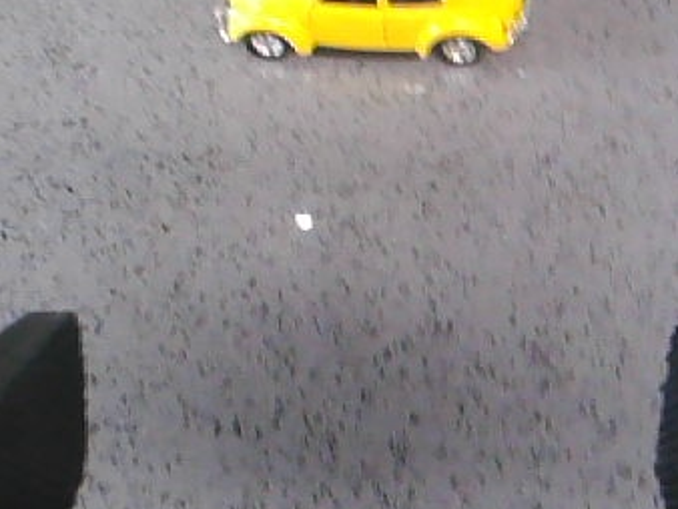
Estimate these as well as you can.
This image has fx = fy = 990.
Q1. I want to know how far point (205, 327) is from the camera. I need it in centimeters.
A1. Point (205, 327) sits about 31.2 centimetres away.

Q2. is the camera less than 10 centimetres away from point (448, 283)
A2. No.

Q3. How far does the camera sit from point (588, 495) (centimeters)?
A3. 27.8 centimetres.

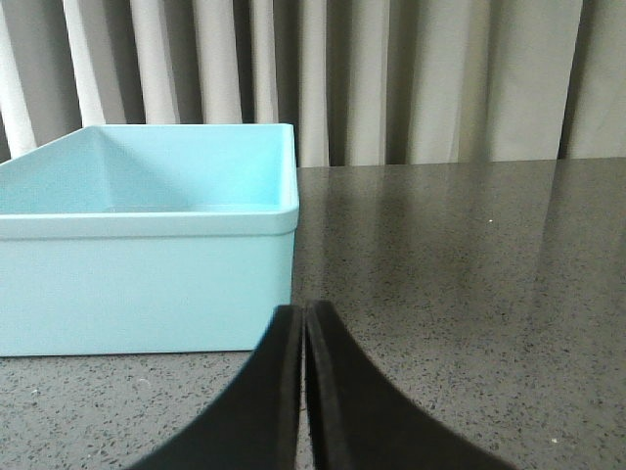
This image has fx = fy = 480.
Q4. I want to know how far point (26, 226) is from the camera. I need it in centimeters.
A4. Point (26, 226) sits about 27.2 centimetres away.

Q5. is the camera less than 80 centimetres away from point (8, 203)
A5. Yes.

Q6. How far does the camera sit from point (471, 380) (centimeters)?
A6. 29.4 centimetres.

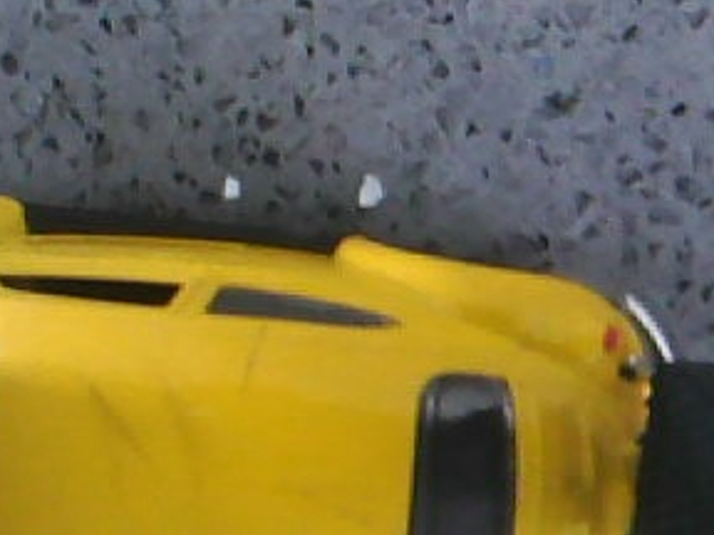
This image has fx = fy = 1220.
Q7. I want to know how far point (712, 486) is from the camera. I need it in centimeters.
A7. Point (712, 486) sits about 10.4 centimetres away.

Q8. is the camera less than 6 centimetres away from point (278, 323)
A8. No.

Q9. How far does the camera sit from point (100, 127) (centimeters)?
A9. 15.2 centimetres.

